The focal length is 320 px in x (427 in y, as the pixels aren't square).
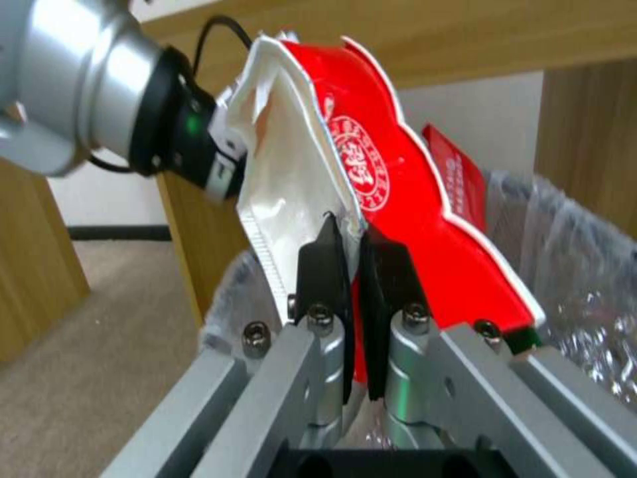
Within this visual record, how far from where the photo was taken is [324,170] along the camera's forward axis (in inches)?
5.78

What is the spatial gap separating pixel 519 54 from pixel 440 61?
2.44 inches

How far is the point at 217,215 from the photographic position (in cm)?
52.6

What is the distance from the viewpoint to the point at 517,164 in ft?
2.398

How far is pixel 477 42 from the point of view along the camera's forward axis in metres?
0.273

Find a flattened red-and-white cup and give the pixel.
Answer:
(371, 200)

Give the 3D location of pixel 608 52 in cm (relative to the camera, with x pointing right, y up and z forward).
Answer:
(22.7, 10.7, 25.0)

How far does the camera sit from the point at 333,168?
142mm

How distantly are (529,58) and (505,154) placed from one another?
539mm

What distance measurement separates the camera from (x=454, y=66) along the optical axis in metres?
0.283

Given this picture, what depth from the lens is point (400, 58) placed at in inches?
11.61

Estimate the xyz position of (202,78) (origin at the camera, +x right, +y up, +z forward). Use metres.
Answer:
(-0.128, 0.130, 0.353)

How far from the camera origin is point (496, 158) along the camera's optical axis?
74.6 centimetres
